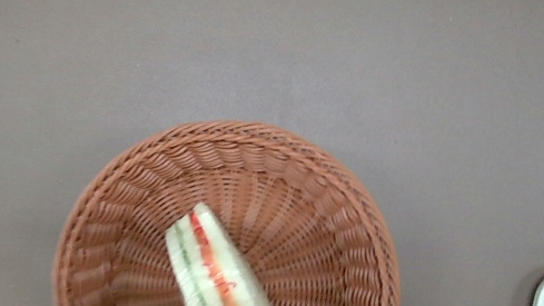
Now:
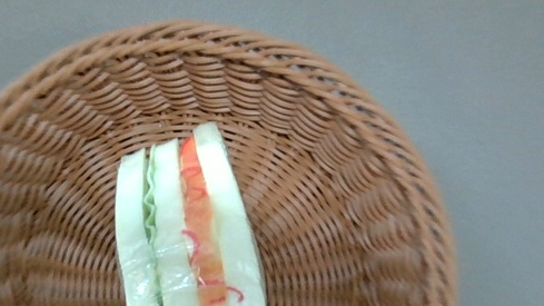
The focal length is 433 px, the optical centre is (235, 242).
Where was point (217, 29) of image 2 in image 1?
[205, 124]
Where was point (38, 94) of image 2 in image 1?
[104, 189]
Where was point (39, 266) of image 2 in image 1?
[122, 296]
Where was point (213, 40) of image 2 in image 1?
[203, 131]
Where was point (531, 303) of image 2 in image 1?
[460, 241]
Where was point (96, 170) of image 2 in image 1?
[145, 225]
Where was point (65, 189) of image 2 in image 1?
[128, 242]
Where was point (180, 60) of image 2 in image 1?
[185, 147]
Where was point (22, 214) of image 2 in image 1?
[105, 264]
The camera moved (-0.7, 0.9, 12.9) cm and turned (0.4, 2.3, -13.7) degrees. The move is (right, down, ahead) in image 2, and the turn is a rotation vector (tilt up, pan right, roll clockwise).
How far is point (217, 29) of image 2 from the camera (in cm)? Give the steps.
Match in image 1: (205, 124)
Lens distortion: small
Corrected for the turn = (205, 124) rotated by (-0.4, -2.3, 13.7) degrees = (216, 121)
Disparity in y = 121 - 29 = 92 px
Pixels from centre = 121 - 242 = -121 px
Depth = (focal length * move down - pixels from centre * move ahead) / disparity = (433 * 0.9 - (-121) * 12.9) / 92 = (389.7 - (-1560.9)) / 92 = 1950.6 / 92 = 21.2 cm
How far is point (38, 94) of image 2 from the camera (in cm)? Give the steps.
Match in image 1: (104, 189)
Lens distortion: small
Corrected for the turn = (104, 189) rotated by (-0.4, -2.3, 13.7) degrees = (101, 159)
Disparity in y = 159 - 94 = 65 px
Pixels from centre = 159 - 242 = -83 px
Depth = (focal length * move down - pixels from centre * move ahead) / disparity = (433 * 0.9 - (-83) * 12.9) / 65 = (389.7 - (-1070.7)) / 65 = 1460.4 / 65 = 22.5 cm
